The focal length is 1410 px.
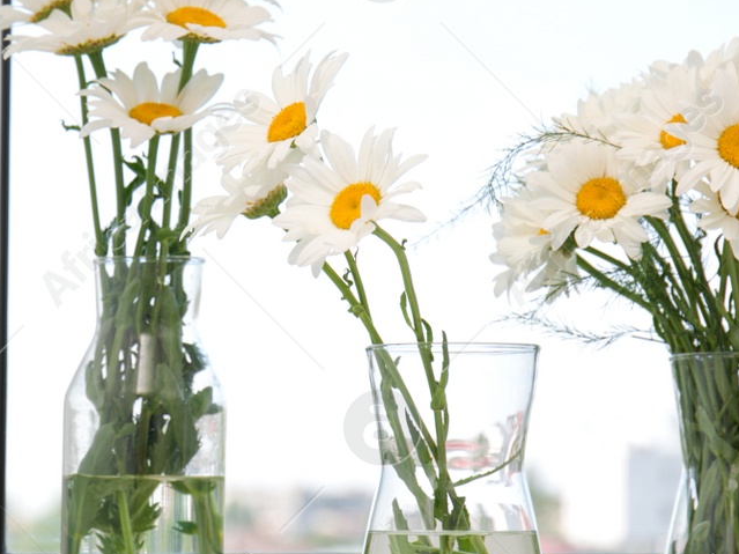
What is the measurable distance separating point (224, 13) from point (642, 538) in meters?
0.54

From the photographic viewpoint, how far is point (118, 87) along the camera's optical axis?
35.8 inches

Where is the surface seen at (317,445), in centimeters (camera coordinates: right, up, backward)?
(-4, -13, -112)

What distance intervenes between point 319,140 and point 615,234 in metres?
0.19

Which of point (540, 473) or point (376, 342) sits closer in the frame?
point (376, 342)

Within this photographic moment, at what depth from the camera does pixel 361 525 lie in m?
1.14

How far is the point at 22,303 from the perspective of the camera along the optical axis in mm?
1093

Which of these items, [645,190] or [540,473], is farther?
[540,473]

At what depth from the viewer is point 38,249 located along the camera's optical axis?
1.09 m

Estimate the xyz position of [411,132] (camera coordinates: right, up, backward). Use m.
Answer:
(0.03, 0.12, -1.14)

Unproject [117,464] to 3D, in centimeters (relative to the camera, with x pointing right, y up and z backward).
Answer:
(-16, -12, -92)

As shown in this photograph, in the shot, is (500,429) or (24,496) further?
(24,496)

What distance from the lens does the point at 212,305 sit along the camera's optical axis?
112 centimetres

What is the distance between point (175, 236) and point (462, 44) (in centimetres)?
33

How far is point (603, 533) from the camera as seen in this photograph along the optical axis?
45.4 inches

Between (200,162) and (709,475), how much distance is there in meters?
0.40

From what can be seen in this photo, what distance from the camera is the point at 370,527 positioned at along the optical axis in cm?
90

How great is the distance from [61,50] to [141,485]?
0.95 feet

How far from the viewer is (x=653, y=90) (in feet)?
3.01

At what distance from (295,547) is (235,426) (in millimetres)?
105

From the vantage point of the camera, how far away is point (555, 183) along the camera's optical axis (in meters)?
0.90
